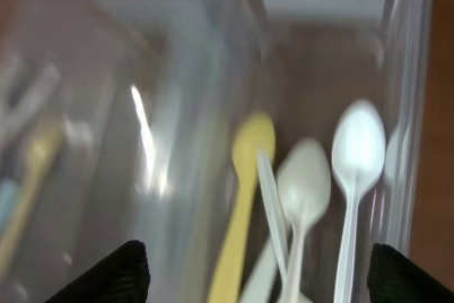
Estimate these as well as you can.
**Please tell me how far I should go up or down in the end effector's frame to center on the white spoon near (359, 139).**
Down 47 mm

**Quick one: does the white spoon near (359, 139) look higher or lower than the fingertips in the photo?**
Higher

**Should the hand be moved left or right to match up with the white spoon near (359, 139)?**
Right

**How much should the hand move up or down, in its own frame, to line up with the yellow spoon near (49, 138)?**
Down 84 mm

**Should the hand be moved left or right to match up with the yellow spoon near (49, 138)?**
Left

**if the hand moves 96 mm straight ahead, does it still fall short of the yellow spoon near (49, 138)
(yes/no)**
Yes

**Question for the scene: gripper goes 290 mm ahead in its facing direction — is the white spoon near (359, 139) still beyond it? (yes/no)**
No

